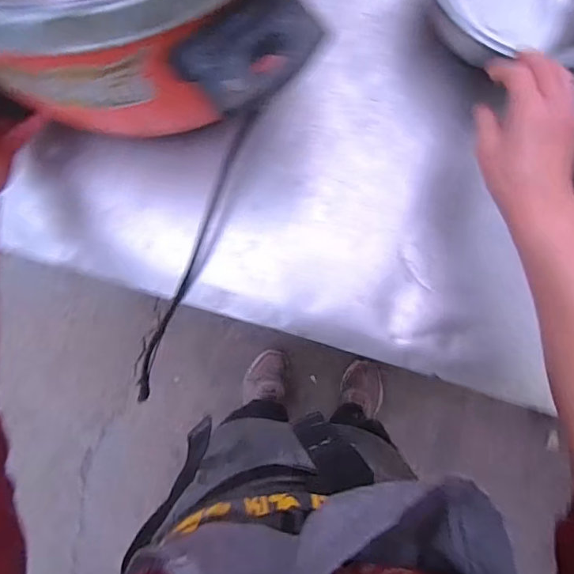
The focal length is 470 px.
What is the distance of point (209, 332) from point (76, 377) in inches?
13.60

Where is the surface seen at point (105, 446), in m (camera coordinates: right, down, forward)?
(-0.446, 0.391, 1.269)

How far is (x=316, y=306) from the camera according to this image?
488mm

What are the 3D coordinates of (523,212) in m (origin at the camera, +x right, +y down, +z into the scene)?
(0.182, -0.057, 0.346)

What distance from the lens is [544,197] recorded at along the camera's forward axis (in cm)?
33.5

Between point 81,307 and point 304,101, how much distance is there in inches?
38.80

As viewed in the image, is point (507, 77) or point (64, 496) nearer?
point (507, 77)

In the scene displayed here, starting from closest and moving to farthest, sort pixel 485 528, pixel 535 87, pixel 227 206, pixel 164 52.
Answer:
pixel 485 528
pixel 164 52
pixel 535 87
pixel 227 206

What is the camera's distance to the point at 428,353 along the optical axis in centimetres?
48.4

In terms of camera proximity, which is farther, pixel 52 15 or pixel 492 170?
pixel 492 170

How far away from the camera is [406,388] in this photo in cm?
125.5

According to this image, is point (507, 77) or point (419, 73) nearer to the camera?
point (507, 77)

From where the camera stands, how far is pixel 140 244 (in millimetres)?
497

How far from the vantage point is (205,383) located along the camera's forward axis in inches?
50.48

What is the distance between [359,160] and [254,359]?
818 mm

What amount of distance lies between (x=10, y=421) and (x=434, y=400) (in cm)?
105.3

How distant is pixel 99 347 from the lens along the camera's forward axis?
4.192ft

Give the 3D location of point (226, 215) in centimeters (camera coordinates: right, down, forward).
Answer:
(-6.0, -7.4, 48.6)

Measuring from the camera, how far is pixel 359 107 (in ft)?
1.624

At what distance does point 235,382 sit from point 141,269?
2.702 ft

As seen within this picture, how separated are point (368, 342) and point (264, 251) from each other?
0.141 m

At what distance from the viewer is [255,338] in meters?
1.255

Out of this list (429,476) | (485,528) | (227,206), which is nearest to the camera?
(485,528)
